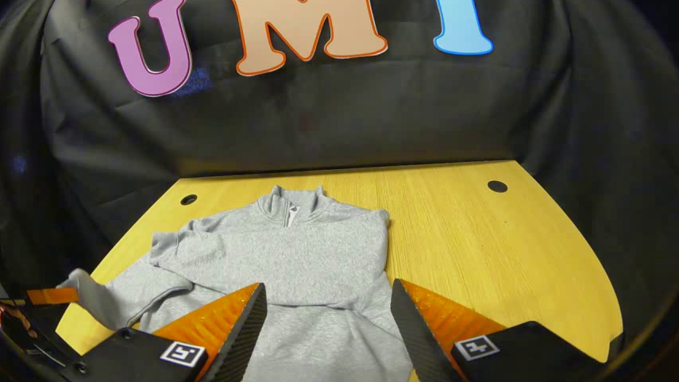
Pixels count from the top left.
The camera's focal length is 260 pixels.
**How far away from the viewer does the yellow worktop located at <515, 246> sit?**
39.1 centimeters

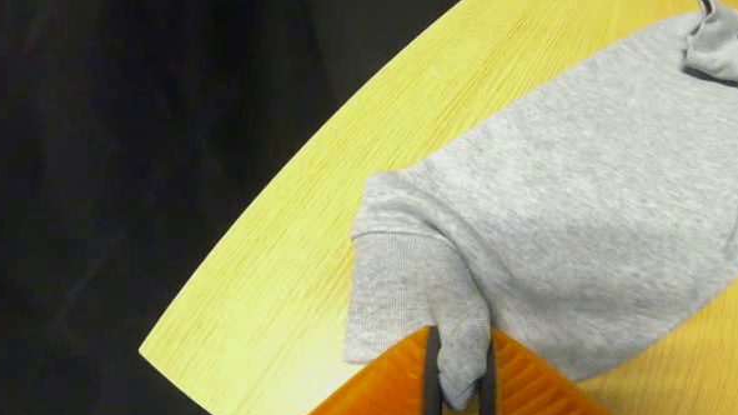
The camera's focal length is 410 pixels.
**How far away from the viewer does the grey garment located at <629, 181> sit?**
16.5 centimeters

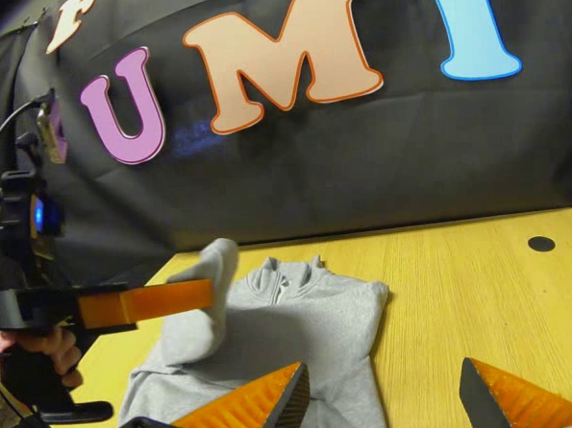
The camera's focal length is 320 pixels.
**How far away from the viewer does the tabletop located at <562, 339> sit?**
23.8 centimeters

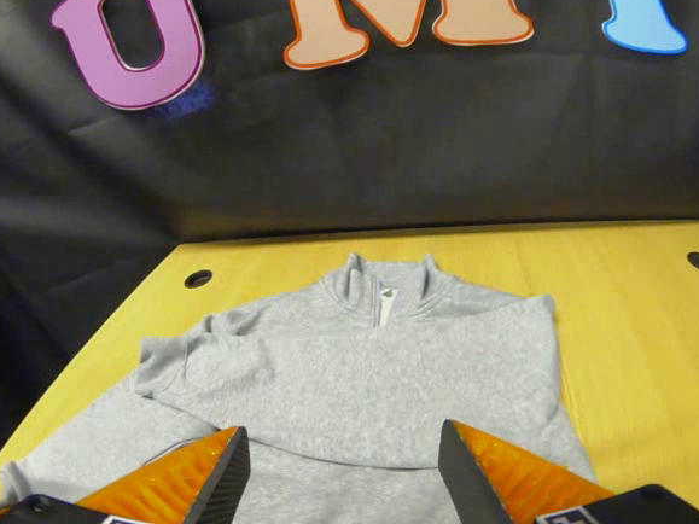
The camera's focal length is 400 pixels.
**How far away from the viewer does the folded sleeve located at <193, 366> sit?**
44.4 centimeters

